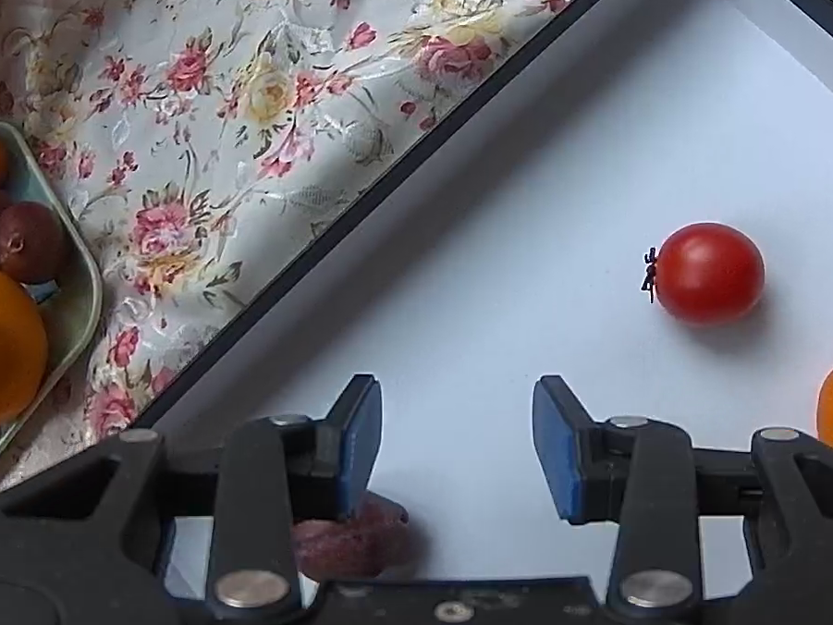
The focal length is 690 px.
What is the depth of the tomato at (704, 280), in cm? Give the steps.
Physical span ≈ 3.2 cm
Opposite edges: (704, 223), (704, 324)
Span in pixels = 324 − 223 = 101 px
Distance = focal length × physical span ÷ span in pixels = 690 × 3.2 ÷ 101 = 21.9 cm
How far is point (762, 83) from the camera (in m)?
0.242
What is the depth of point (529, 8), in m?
0.251
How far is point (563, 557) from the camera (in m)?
0.214
